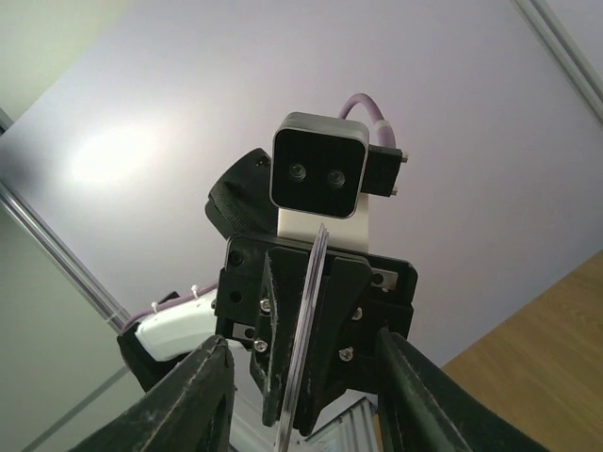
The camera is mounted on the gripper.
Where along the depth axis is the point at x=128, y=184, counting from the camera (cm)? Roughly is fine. About 74 centimeters from the camera.
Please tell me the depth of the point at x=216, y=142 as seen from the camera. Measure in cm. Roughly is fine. Its depth is about 73 centimeters.
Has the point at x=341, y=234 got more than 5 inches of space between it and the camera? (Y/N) Y.
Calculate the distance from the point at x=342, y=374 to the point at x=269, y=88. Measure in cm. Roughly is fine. Straight line: 63 centimeters.
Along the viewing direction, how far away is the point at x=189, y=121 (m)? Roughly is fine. The point at x=189, y=121 sits about 0.72 meters away.
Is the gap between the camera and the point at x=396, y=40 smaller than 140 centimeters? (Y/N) Y.
